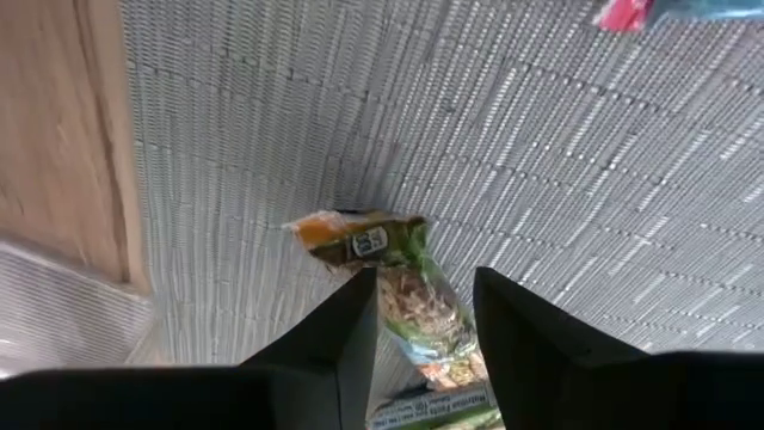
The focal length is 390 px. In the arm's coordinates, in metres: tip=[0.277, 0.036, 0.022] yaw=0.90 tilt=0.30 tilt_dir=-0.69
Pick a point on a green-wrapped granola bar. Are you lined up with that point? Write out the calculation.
Green-wrapped granola bar: pixel (412, 300)
Going straight down, the gripper lands at: (420, 242)
Gap right in the picture ≈ -0.002 m
Gap up in the picture ≈ -0.018 m
Picture right, in the arm's axes = (cos(yaw), sin(yaw)) = (cos(0.90), sin(0.90)) = (0.622, 0.783)
Picture up, in the arm's axes = (-sin(yaw), cos(yaw)) = (-0.783, 0.622)
Move = gap right * picture right + gap up * picture up = -0.002 * (0.622, 0.783) + (-0.018) * (-0.783, 0.622) = (0.013, -0.013) m
Goal = tip + move = (0.277, 0.036) + (0.013, -0.013) = (0.290, 0.023) m
Length of the move = sqrt(0.013^2 + (-0.013)^2) = 0.018 m
Lined up (within 0.02 m)? 0.018 < 0.02, so yes
